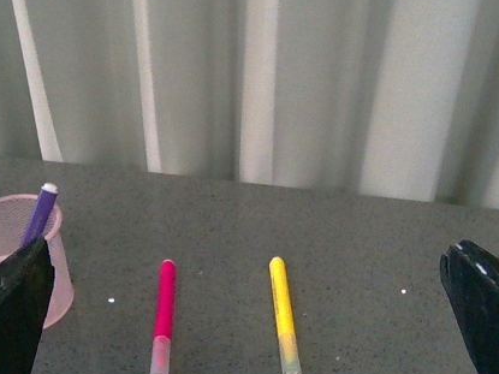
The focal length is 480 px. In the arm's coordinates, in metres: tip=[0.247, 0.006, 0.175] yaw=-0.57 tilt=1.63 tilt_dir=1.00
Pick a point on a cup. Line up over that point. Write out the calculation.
Cup: at (63, 288)
Going straight down, the gripper lands: below the picture
Error right in the picture ≈ -0.144 m
Error up in the picture ≈ 0.260 m
Picture right, in the arm's axes = (cos(yaw), sin(yaw)) = (cos(-0.57), sin(-0.57)) = (0.842, -0.540)
Picture up, in the arm's axes = (-sin(yaw), cos(yaw)) = (0.540, 0.842)
Move = error right × picture right + error up × picture up = -0.144 × (0.842, -0.540) + 0.260 × (0.540, 0.842) = (0.019, 0.297) m
Goal = tip + move = (0.247, 0.006) + (0.019, 0.297) = (0.266, 0.303) m
Length of the move = √(0.019² + 0.297²) = 0.298 m
Lined up already (within 0.02 m)? 0.298 ≥ 0.02, so no
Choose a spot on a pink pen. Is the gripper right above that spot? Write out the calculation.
Pink pen: at (165, 314)
Going straight down, the gripper lands: below the picture
Error right in the picture ≈ -0.048 m
Error up in the picture ≈ 0.246 m
Picture right, in the arm's axes = (cos(yaw), sin(yaw)) = (cos(-0.57), sin(-0.57)) = (0.842, -0.540)
Picture up, in the arm's axes = (-sin(yaw), cos(yaw)) = (0.540, 0.842)
Move = error right × picture right + error up × picture up = -0.048 × (0.842, -0.540) + 0.246 × (0.540, 0.842) = (0.092, 0.233) m
Goal = tip + move = (0.247, 0.006) + (0.092, 0.233) = (0.339, 0.239) m
Length of the move = √(0.092² + 0.233²) = 0.251 m
Lined up (within 0.02 m)? 0.251 ≥ 0.02, so no
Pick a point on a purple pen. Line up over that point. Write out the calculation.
Purple pen: at (41, 214)
Going straight down, the gripper lands: below the picture
Error right in the picture ≈ -0.144 m
Error up in the picture ≈ 0.247 m
Picture right, in the arm's axes = (cos(yaw), sin(yaw)) = (cos(-0.57), sin(-0.57)) = (0.842, -0.540)
Picture up, in the arm's axes = (-sin(yaw), cos(yaw)) = (0.540, 0.842)
Move = error right × picture right + error up × picture up = -0.144 × (0.842, -0.540) + 0.247 × (0.540, 0.842) = (0.012, 0.286) m
Goal = tip + move = (0.247, 0.006) + (0.012, 0.286) = (0.259, 0.292) m
Length of the move = √(0.012² + 0.286²) = 0.286 m
Lined up already (within 0.02 m)? 0.286 ≥ 0.02, so no
